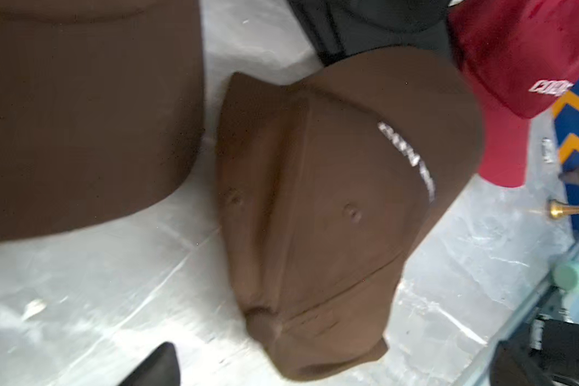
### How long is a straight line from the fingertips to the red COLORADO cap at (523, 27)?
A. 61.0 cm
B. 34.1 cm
B. 34.1 cm

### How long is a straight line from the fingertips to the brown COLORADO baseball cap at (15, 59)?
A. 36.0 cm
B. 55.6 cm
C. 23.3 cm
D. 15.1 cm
D. 15.1 cm

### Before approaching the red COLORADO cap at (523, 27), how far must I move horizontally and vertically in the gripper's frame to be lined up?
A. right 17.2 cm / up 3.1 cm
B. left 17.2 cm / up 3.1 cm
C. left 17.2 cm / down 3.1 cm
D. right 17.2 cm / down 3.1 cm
A. right 17.2 cm / up 3.1 cm

